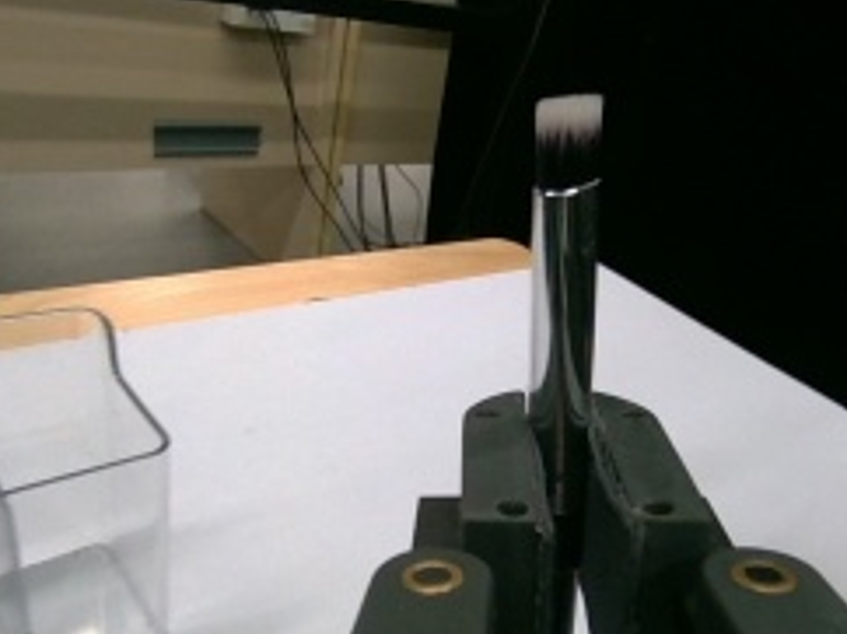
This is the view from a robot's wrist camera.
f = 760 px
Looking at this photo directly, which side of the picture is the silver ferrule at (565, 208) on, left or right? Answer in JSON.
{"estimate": "right"}

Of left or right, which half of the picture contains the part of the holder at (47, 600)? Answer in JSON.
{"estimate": "left"}

